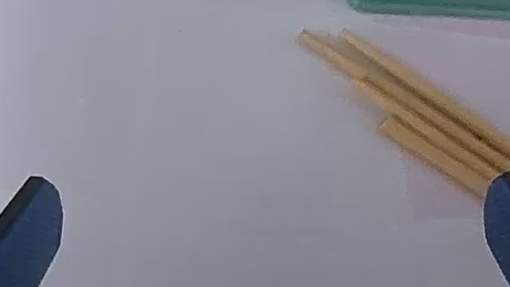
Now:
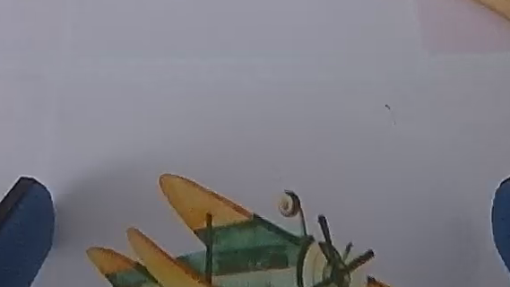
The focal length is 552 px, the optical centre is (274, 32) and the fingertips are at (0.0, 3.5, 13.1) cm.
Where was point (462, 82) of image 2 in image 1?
[440, 242]
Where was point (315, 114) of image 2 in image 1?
[338, 266]
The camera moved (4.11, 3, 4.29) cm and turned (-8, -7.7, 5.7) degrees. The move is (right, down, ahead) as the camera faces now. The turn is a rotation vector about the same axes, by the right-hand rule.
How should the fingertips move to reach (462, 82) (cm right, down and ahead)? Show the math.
In image 1: (440, 242)
Lens distortion: too large to triangulate
Depth ≈ 14.0 cm
Right of the camera ≈ 5.0 cm
Down from the camera ≈ 1.3 cm
From the fingertips = (right, down, depth) − fingertips = (5.0, 1.3, 14.0) − (0.0, 3.5, 13.1) = (5.0, -2.2, 0.9) cm
Between the fingers? no
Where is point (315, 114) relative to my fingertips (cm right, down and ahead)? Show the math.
In image 1: (338, 266)
Lens distortion: large, but it mostly cancels out here
With the camera's turn undone = (338, 266) rotated by (8, 7.7, -5.7) degrees = (429, 174)
Parallax in x = 429 − 315 = 114 px
Pixels from centre = 429 − 274 = 155 px
Depth = (focal length × move right − pixels from centre × move ahead) / parallax = (552 × 4.11 − 155 × 4.29) / 114 = (2268.72 − 664.95) / 114 = 1603.77 / 114 = 14.1 cm
Right of the camera = (x − centre x) × depth / focal length = (315 − 274) × 14.1 / 552 = 1.0 cm
Down from the camera = (y − centre y) × depth / focal length = (114 − 32) × 14.1 / 552 = 2.1 cm
From the fingertips = (right, down, depth) − fingertips = (1.0, 2.1, 14.1) − (0.0, 3.5, 13.1) = (1.0, -1.4, 1.0) cm
Between the fingers? maybe
